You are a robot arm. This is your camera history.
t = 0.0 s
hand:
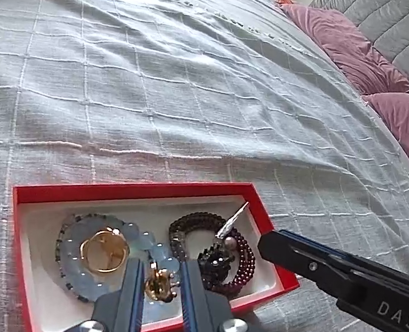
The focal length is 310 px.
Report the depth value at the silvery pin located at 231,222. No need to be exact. About 223mm
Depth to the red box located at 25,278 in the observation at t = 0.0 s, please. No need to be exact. About 131mm
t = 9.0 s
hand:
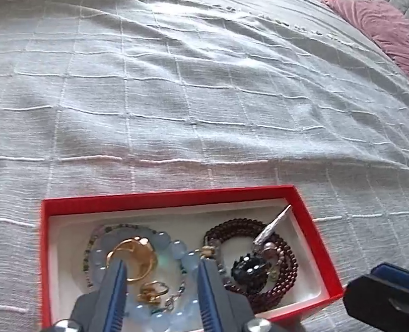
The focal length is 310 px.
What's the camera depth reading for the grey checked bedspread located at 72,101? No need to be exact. About 306mm
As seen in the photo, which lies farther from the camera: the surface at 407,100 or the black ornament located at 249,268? The surface at 407,100
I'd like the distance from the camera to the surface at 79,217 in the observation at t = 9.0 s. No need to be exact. About 173mm
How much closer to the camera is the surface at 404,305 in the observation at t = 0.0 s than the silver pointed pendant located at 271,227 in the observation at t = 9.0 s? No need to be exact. 107mm
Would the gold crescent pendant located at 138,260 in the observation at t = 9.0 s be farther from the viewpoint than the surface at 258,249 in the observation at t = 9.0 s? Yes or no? No
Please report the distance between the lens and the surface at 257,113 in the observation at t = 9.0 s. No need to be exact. About 379mm
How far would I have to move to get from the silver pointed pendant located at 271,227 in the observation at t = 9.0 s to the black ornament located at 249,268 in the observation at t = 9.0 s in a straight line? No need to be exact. About 38mm
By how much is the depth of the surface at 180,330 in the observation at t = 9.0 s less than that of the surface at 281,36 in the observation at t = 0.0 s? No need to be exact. 774mm
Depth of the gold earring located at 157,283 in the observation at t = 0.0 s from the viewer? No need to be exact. About 120mm
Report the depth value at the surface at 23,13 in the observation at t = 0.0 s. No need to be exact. About 360mm
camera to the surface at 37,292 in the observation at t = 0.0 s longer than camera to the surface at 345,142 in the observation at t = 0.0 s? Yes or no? No
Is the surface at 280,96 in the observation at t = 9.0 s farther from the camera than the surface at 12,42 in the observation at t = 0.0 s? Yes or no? Yes
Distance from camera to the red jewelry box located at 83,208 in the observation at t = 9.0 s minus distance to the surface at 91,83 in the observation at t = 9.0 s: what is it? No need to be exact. About -164mm
